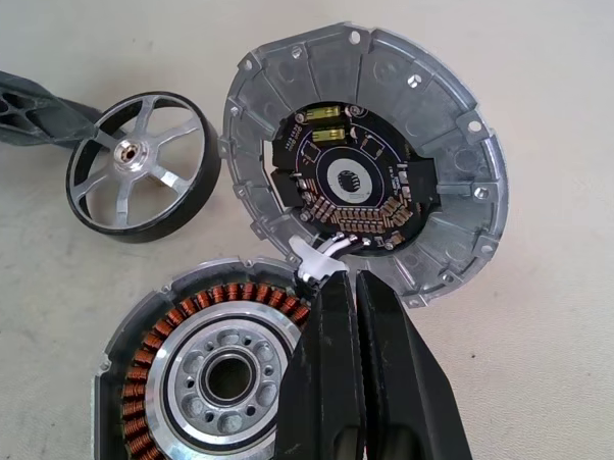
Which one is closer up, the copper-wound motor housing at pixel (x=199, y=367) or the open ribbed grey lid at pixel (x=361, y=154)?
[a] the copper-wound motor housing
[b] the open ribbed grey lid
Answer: [b]
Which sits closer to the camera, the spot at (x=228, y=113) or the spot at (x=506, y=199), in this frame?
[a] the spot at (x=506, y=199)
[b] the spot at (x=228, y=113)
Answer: [a]
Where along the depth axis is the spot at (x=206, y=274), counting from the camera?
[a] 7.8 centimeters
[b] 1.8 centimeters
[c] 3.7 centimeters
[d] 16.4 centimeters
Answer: [d]
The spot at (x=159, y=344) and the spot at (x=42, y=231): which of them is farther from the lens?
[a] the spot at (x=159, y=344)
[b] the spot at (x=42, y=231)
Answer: [b]
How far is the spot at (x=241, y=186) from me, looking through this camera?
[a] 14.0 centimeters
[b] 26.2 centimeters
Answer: [a]
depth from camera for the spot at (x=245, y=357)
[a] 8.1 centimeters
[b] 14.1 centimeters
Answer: [b]
